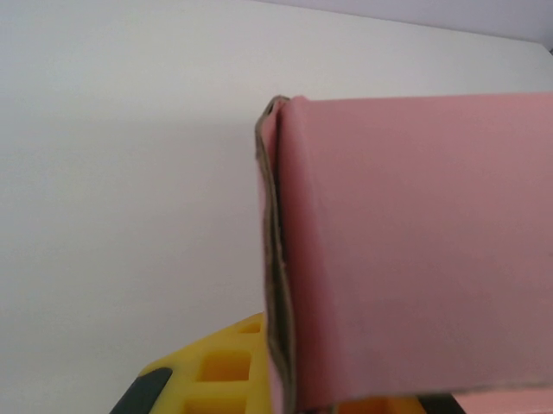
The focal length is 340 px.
**Question:** What's the camera's distance to the spot at column 223, row 308? I need it in cm. Reply in plain English.
**Answer:** The range from the camera to the spot at column 223, row 308 is 22.8 cm.

**Question:** Let me know whether the spot at column 366, row 69 is farther from the camera than 100 cm.
**Answer:** No

**Question:** Which one is less deep in the scene, the spot at column 54, row 94 or the spot at column 203, row 56? Reply in plain English.
**Answer:** Depth-wise, of the spot at column 54, row 94 and the spot at column 203, row 56, the nearer is the spot at column 54, row 94.

**Question:** Which is at a greater distance from the camera, the spot at column 261, row 61 or the spot at column 232, row 338? Reply in plain English.
**Answer:** Between the spot at column 232, row 338 and the spot at column 261, row 61, the one that lies farther from the camera is the spot at column 261, row 61.

**Question:** Find the depth of the spot at column 230, row 101. I need it in cm. Reply in plain English.
**Answer:** The camera sees the spot at column 230, row 101 at a depth of 32.7 cm.

**Question:** What's the as-the-crow-flies distance from the spot at column 366, row 69 to the spot at column 261, row 61? I need it in cm. Reply in plain English.
**Answer:** As the crow flies, the spot at column 366, row 69 to the spot at column 261, row 61 is 13.6 cm.

**Question:** Quick check: how far is the spot at column 232, row 338 from the spot at column 223, row 308? I need it in cm. Reply in plain English.
**Answer:** The vector from the spot at column 232, row 338 to the spot at column 223, row 308 has a length of 15.9 cm.

